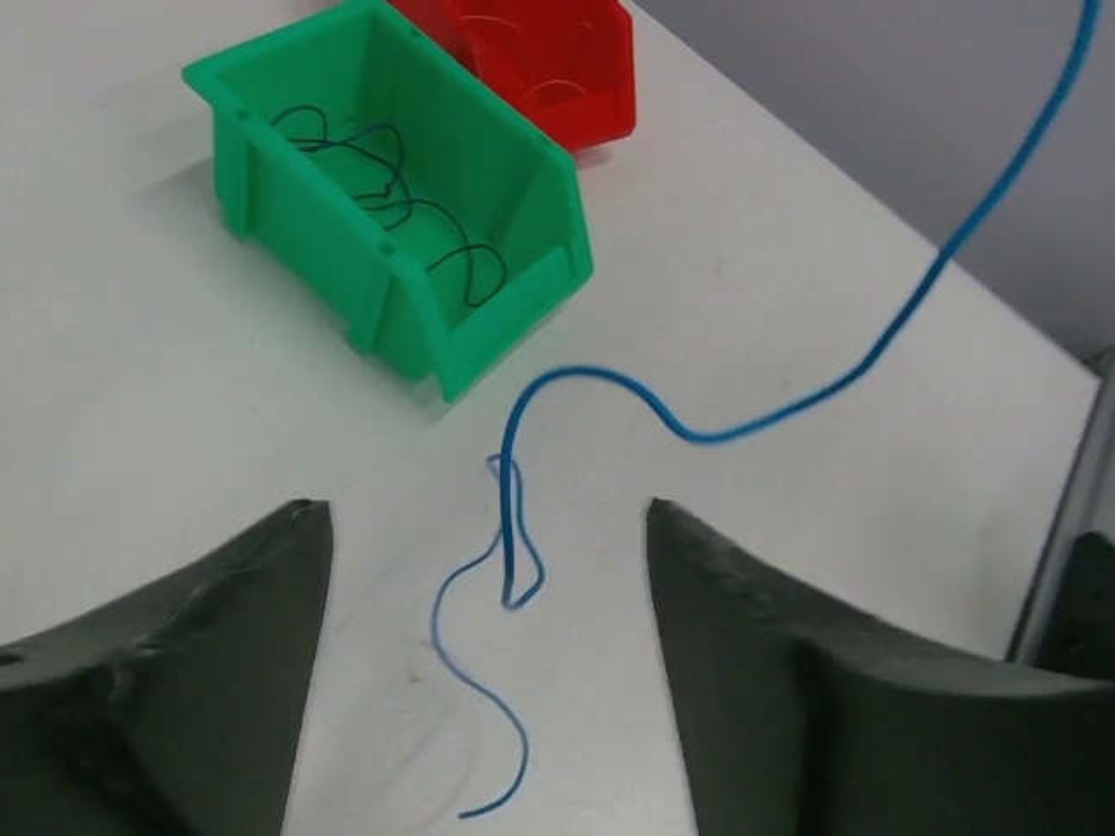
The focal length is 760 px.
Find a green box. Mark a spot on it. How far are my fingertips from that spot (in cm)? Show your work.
Where the fingertips would meet: pixel (486, 519), depth ≈ 14.9 cm
Green box: pixel (347, 65), depth ≈ 38.7 cm
Forward = object depth - fingertip depth = 38.7 - 14.9 = 23.8 cm
Right of the fingertips ≈ -7.4 cm
Down from the fingertips ≈ -20.4 cm
Straight-line distance = √(forward² + right² + down²) = √(23.8² + (-7.4)² + (-20.4)²) = 32.2 cm
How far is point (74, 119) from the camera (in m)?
0.384
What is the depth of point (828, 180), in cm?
55.6
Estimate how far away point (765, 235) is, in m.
0.504
